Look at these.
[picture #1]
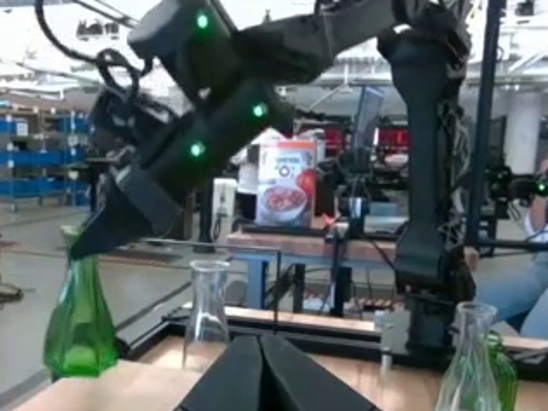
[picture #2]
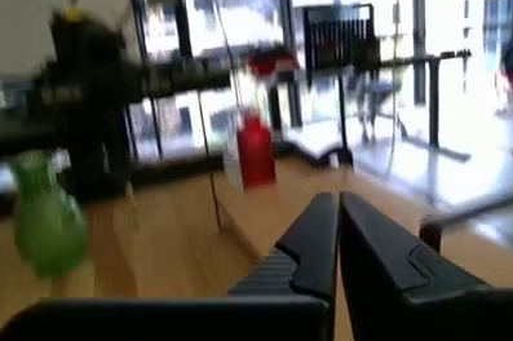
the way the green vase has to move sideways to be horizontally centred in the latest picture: right.
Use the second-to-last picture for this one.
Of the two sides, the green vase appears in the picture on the left.
